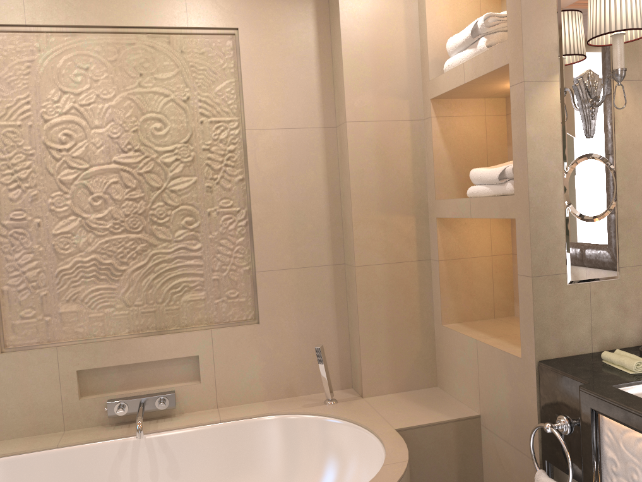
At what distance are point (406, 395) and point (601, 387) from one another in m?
1.08

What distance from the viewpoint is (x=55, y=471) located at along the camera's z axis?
86.4 inches

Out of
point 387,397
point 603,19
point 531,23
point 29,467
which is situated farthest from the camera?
point 387,397

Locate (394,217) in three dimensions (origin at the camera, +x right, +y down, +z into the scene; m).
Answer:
(0.33, -0.11, 2.54)

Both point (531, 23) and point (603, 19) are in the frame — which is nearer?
point (603, 19)

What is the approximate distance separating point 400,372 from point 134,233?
1345 mm

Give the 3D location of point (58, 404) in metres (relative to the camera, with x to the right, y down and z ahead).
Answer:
(-1.11, 0.69, 2.36)

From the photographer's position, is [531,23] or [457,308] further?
[457,308]

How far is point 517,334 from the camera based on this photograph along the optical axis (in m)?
2.28

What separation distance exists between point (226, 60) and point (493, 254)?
1.50m

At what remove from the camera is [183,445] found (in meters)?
2.32

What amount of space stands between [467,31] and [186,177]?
4.29 feet

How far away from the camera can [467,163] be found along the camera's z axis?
8.30ft

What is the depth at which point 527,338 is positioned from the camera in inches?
75.1

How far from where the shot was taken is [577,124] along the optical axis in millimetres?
1867

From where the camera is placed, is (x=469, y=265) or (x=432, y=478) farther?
(x=469, y=265)

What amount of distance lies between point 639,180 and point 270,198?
4.80ft

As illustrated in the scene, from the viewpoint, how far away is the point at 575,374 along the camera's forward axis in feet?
5.61

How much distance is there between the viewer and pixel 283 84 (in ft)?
8.32

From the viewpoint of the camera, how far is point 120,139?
240 centimetres

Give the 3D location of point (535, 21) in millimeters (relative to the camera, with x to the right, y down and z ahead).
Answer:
(696, -710, 1816)

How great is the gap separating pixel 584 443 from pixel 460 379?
2.67 feet

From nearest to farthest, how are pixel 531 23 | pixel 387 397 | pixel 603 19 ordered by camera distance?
pixel 603 19, pixel 531 23, pixel 387 397
